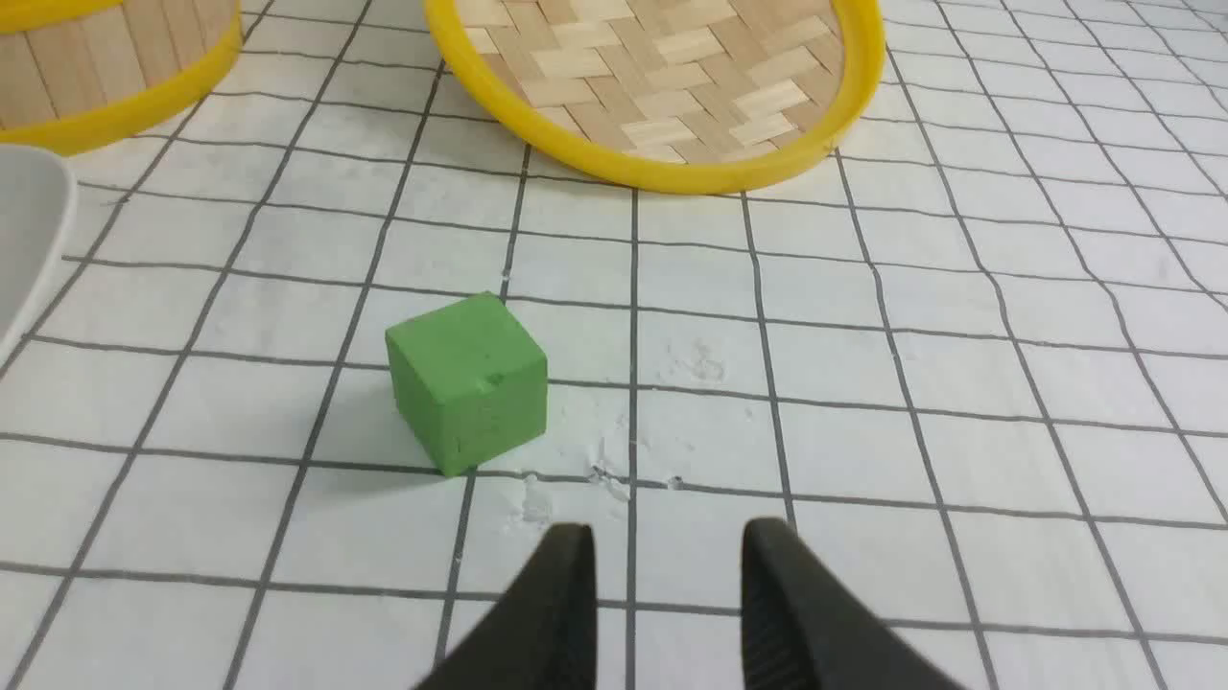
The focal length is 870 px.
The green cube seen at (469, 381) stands 1.4 inches high.
